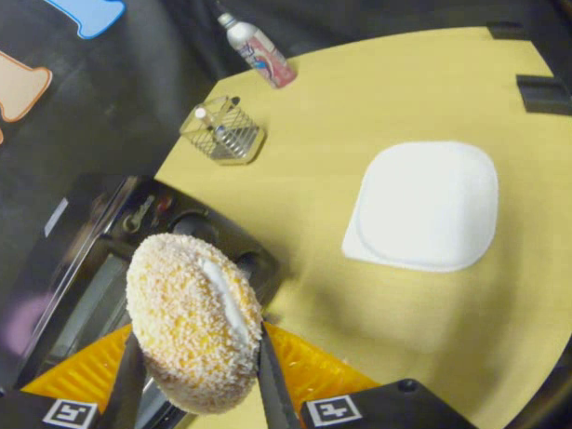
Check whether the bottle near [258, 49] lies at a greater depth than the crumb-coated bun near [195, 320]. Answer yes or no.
Yes
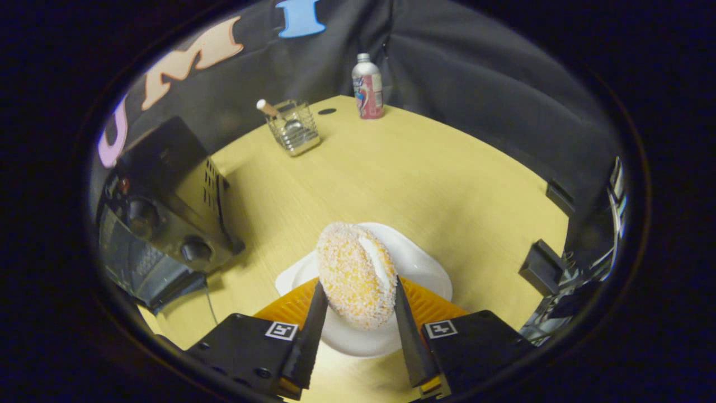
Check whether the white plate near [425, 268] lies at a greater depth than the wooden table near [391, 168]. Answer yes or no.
No
